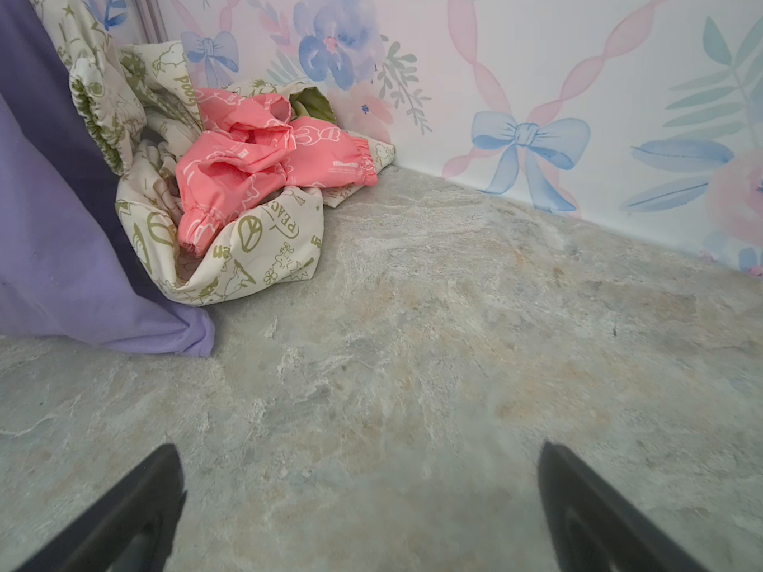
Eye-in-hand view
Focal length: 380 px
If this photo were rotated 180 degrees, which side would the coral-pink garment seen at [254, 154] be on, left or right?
Right.
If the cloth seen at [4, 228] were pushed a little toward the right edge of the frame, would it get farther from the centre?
No.
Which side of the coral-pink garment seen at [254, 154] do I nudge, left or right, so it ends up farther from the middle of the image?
Right.
